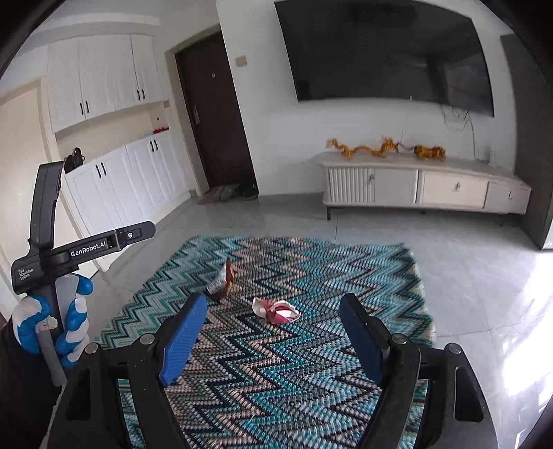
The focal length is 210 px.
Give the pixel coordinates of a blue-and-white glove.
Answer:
(26, 331)

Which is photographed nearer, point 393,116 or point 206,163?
point 393,116

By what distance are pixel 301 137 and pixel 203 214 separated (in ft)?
3.82

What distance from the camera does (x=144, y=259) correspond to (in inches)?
59.65

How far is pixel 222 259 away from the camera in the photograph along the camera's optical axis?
46.7cm

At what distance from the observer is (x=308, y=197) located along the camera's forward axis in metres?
1.67

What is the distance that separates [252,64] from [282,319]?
5.517 ft

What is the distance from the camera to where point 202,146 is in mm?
2358

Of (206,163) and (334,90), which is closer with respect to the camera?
(334,90)

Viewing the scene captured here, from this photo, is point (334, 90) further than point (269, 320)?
Yes

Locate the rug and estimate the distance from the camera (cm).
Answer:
(277, 380), 22.8 cm

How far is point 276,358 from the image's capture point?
255 millimetres

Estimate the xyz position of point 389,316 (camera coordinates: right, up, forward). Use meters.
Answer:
(0.169, -0.111, 0.263)

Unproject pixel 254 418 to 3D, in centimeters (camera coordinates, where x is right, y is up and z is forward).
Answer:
(-2.2, -21.1, 18.5)

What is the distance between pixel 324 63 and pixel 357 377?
1560 millimetres

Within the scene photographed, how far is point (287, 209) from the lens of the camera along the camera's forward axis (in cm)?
167.1

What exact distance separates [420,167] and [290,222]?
97.1cm

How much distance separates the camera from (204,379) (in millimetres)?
239

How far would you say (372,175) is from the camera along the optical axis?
3.790 feet
